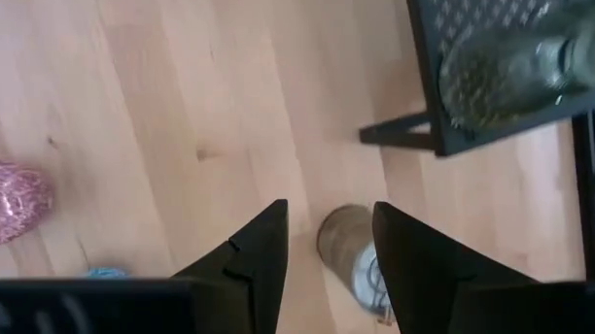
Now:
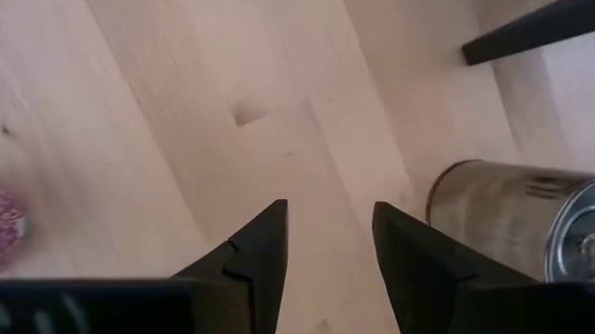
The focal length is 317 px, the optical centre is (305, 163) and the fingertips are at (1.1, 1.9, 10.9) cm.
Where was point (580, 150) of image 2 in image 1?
[435, 216]
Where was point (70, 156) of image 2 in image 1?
[87, 163]
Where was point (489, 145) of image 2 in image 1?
[369, 197]
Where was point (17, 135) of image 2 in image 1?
[57, 145]
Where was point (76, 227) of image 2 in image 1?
[81, 207]
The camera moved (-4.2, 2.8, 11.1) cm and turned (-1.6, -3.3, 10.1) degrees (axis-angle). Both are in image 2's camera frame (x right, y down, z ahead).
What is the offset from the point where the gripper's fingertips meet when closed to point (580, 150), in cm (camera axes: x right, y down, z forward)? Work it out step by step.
Match in image 1: (435, 216)
Lens distortion: small
With the camera's turn undone = (435, 216) rotated by (1.6, 3.3, -10.1) degrees = (463, 183)
Disparity in x = 463 - 580 = -117 px
Pixels from centre = 463 - 305 = 158 px
Depth = (focal length * move right - pixels from centre * move ahead) / disparity = (317 * (-4.2) - 158 * 11.1) / (-117) = (-1331.4 - 1753.8) / (-117) = -3085.2 / (-117) = 26.4 cm
Right of the camera ~ 23.3 cm
Down from the camera ~ -1.1 cm
Offset = (right, down, depth) - fingertips = (23.3, -1.1, 26.4) - (1.1, 1.9, 10.9) = (22.2, -3.0, 15.5) cm
Is that point where the fingertips would close? no
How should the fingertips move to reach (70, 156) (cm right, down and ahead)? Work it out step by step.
Match in image 1: (87, 163)
Lens distortion: small
With the camera's turn undone = (87, 163) rotated by (1.6, 3.3, -10.1) degrees = (116, 190)
Disparity in x = 116 - 70 = 46 px
Pixels from centre = 116 - 305 = -189 px
Depth = (focal length * move right - pixels from centre * move ahead) / disparity = (317 * (-4.2) - (-189) * 11.1) / 46 = (-1331.4 - (-2097.9)) / 46 = 766.5 / 46 = 16.7 cm
Right of the camera ~ -12.6 cm
Down from the camera ~ -0.4 cm
Offset = (right, down, depth) - fingertips = (-12.6, -0.4, 16.7) - (1.1, 1.9, 10.9) = (-13.7, -2.3, 5.8) cm
Is that point where the fingertips would close? no
